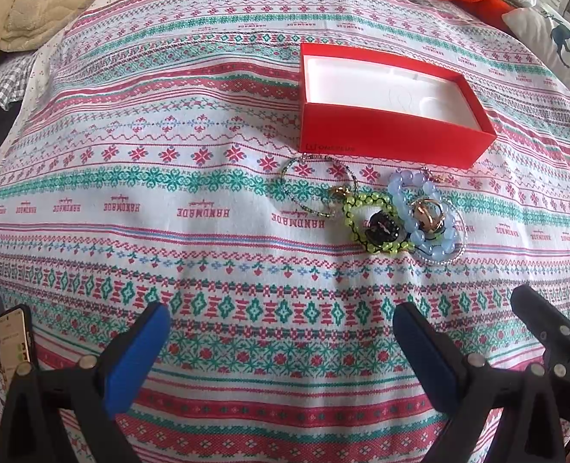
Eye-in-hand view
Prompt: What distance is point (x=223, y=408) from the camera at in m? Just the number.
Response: 0.131

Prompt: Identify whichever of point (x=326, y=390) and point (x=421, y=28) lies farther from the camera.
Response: point (x=421, y=28)

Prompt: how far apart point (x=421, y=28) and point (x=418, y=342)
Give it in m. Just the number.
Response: 0.479

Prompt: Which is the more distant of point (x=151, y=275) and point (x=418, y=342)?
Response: point (x=151, y=275)

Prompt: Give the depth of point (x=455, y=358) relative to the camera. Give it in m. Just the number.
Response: 0.064

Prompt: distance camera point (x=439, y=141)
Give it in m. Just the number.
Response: 0.188

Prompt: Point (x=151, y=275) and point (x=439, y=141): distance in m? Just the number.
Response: 0.250

